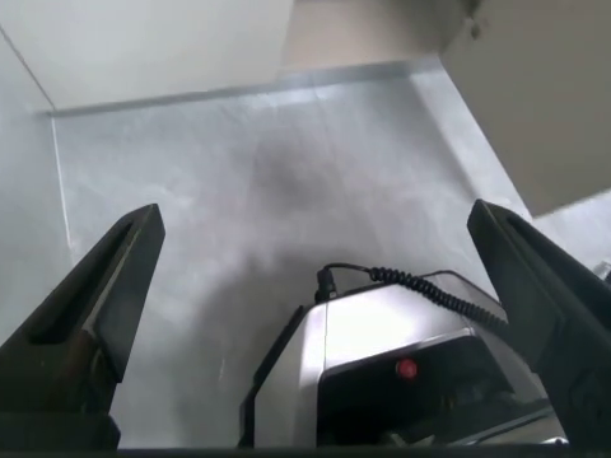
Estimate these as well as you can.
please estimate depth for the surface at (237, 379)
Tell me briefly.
Maybe 752 millimeters.
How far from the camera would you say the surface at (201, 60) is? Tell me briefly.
About 687 millimeters from the camera.
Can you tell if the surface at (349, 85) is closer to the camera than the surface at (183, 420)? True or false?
false
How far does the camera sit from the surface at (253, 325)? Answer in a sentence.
The depth is 785 millimeters.
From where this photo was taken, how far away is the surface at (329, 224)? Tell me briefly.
Roughly 878 millimeters from the viewpoint.
